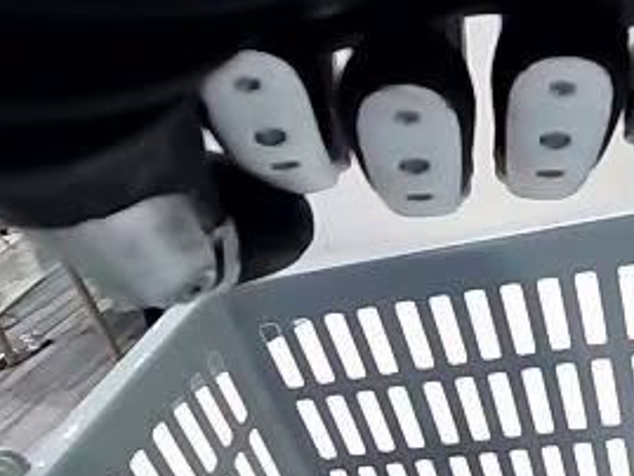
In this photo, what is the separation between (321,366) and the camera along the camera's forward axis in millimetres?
314

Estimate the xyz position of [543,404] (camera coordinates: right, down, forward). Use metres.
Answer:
(0.095, 0.070, 0.290)

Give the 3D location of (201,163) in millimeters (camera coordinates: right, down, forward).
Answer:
(-13, -9, 87)

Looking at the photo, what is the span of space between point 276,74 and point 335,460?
0.29 metres

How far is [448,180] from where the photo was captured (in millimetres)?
89

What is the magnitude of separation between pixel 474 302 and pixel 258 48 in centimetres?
22.3

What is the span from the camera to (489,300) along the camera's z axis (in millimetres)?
276

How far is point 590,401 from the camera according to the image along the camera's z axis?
11.12 inches

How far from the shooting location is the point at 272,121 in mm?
83

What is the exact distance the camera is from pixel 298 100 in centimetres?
8.0

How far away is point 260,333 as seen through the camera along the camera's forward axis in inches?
12.28

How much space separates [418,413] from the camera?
0.31 metres

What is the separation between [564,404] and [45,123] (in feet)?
0.87

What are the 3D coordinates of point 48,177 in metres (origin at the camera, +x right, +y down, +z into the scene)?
(-0.025, -0.006, 0.072)

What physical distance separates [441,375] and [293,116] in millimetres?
234

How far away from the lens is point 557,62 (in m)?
0.07

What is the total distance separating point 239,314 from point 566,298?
0.446 ft
